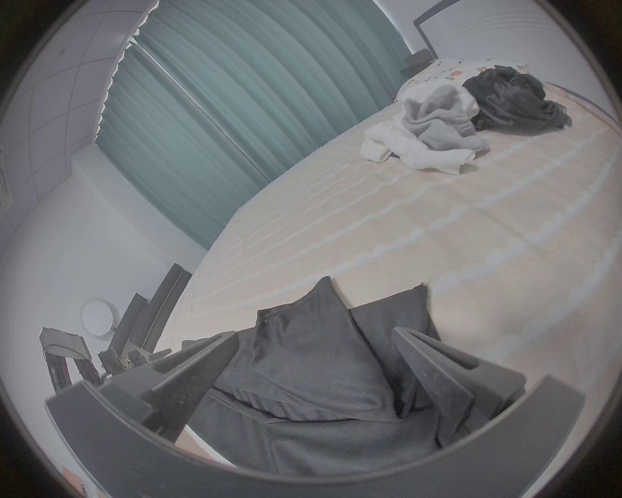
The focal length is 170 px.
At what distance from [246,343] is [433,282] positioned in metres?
0.291

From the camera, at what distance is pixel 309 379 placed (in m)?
0.159

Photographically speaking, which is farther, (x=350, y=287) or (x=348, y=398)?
(x=350, y=287)

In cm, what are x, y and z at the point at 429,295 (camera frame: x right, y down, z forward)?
(11.9, 4.7, 14.4)

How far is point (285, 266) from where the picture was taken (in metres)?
0.341

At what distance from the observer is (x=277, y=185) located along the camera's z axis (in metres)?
1.069

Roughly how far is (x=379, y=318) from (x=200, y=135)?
79.52 inches

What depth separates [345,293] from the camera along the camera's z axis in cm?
21.1

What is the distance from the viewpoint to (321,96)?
1.073 meters

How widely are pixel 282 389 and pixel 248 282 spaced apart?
0.916ft

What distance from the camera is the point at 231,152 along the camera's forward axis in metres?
1.442

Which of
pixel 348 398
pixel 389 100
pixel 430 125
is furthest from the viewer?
pixel 389 100

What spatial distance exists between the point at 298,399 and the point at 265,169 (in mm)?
1768

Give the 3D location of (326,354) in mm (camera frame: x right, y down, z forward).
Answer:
(18, 118, 169)

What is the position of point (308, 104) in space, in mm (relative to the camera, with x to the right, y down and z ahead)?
(-14, -1189, 1128)

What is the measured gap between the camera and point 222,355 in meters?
0.070

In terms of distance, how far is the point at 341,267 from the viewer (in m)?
0.244

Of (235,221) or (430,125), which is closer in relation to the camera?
(430,125)

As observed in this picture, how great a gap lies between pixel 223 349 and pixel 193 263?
274.7 centimetres

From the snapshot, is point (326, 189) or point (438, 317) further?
point (326, 189)

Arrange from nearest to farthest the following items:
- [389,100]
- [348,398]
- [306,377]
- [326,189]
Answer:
[348,398] → [306,377] → [326,189] → [389,100]

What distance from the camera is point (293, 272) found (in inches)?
12.33

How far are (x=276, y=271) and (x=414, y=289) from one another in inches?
10.49
